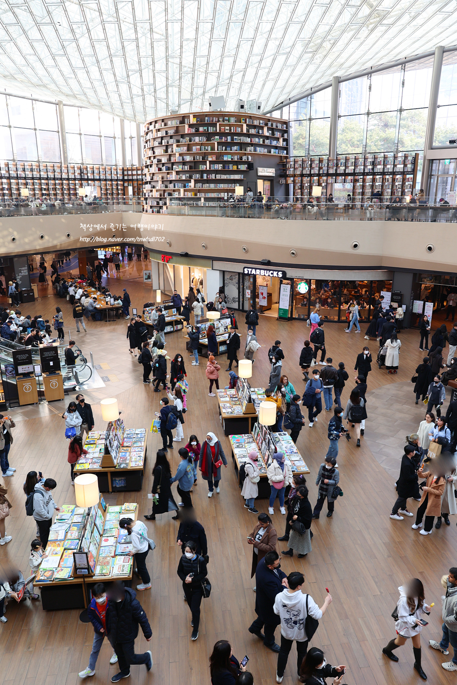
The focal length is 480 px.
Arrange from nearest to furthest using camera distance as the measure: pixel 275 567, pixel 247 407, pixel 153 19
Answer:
pixel 275 567 → pixel 247 407 → pixel 153 19

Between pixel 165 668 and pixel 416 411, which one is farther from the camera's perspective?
pixel 416 411

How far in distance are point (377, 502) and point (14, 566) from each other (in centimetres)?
555

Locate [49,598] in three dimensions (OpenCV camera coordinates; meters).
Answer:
(-2.14, 3.06, 5.64)

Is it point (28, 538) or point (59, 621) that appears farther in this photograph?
point (28, 538)

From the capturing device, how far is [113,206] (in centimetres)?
2790

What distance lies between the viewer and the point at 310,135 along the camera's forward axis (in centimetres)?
2959

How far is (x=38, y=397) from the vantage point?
12.5 metres

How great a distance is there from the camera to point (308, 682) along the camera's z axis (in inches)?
141

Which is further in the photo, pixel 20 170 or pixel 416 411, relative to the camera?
pixel 20 170

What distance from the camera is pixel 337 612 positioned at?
560cm

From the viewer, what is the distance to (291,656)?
4.99 metres

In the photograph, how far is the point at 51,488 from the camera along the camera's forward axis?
625 centimetres

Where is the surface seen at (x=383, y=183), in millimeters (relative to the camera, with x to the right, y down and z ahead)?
(8478, -8698, 26253)

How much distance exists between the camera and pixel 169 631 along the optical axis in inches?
211

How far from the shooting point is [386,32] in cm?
2340

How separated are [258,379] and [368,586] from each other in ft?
24.4

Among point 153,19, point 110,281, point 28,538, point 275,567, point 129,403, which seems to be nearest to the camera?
point 275,567

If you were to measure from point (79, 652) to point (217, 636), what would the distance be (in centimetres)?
151

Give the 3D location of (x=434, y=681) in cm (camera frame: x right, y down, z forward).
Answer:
(207, 341, 470)

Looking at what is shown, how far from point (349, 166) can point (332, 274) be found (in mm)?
11313

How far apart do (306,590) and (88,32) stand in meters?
27.1

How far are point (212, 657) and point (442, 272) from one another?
15.9 metres
